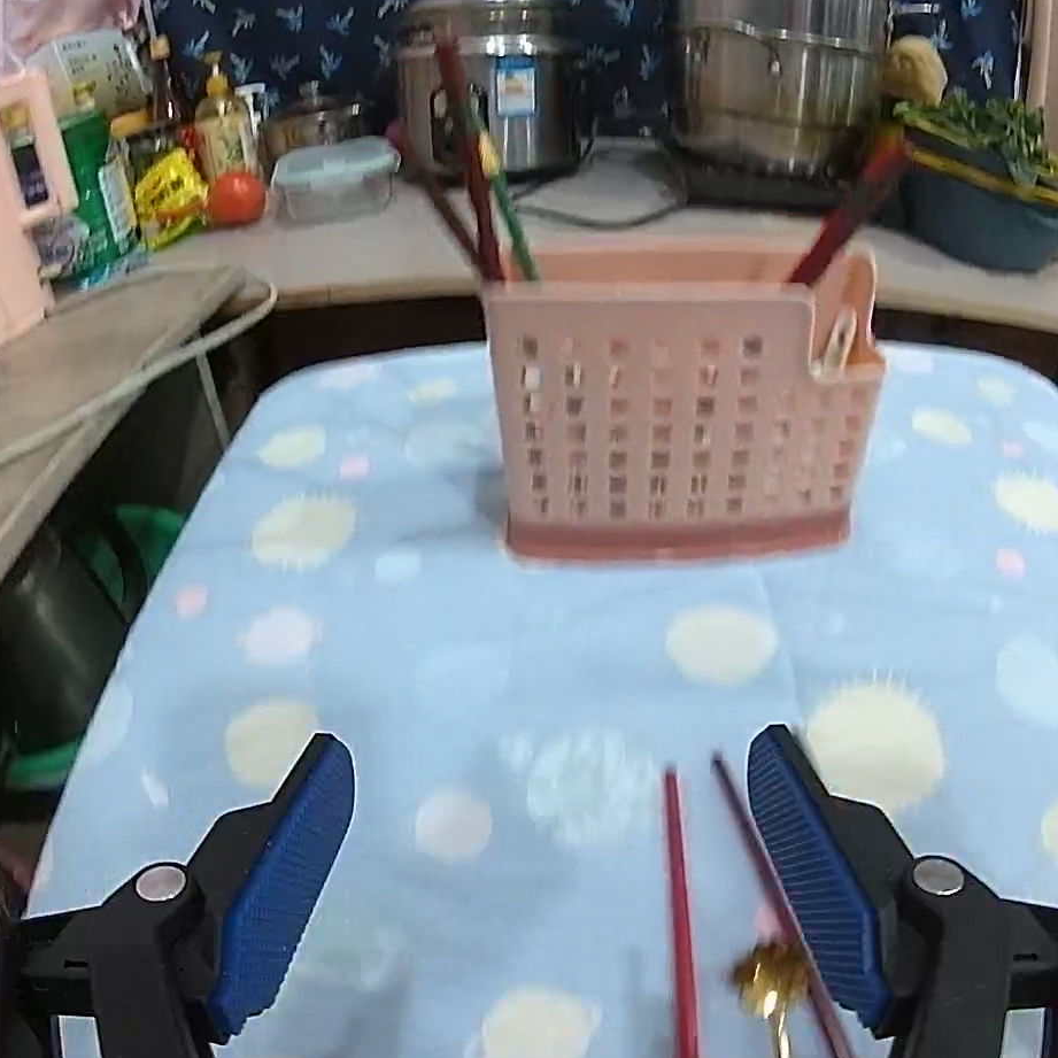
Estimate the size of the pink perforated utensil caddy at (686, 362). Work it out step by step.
Actual span ≈ 15.8 cm
Edge pixels: (679, 238), (697, 557)
Span in pixels = √((697 - 679)² + (557 - 238)²) = 320 px
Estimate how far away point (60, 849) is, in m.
0.23
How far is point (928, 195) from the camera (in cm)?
64.3
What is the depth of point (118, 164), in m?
0.60
